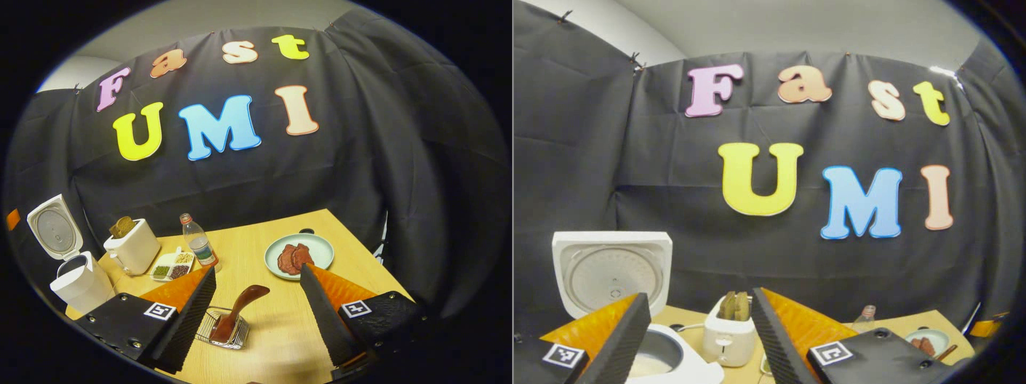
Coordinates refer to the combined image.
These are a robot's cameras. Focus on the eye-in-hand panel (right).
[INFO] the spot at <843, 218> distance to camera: 92.7 centimetres
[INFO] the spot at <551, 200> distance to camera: 60.7 centimetres
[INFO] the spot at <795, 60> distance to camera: 102.9 centimetres
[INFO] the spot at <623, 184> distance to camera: 95.0 centimetres
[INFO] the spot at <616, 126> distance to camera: 94.5 centimetres
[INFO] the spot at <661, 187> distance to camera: 95.4 centimetres
